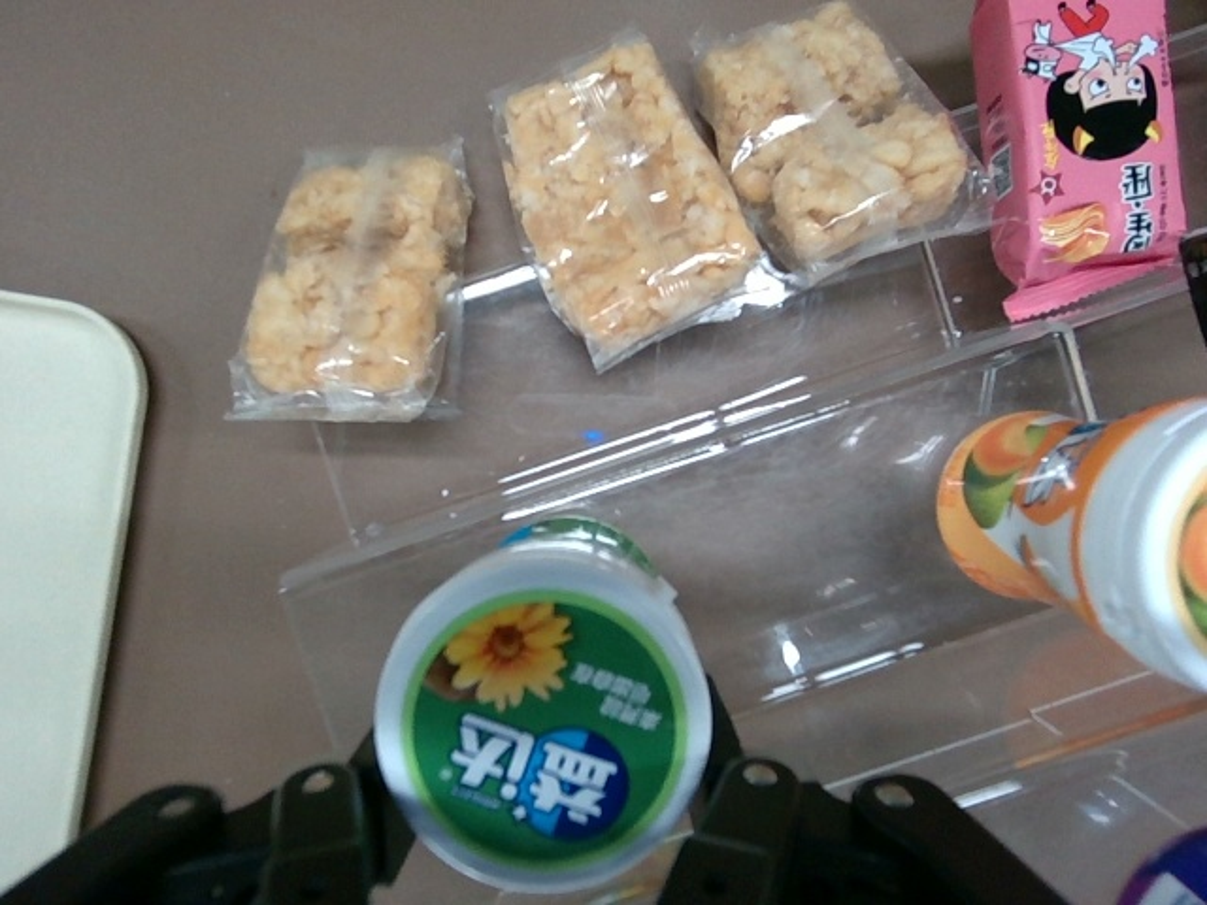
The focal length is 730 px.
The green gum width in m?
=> approx. 0.054 meters
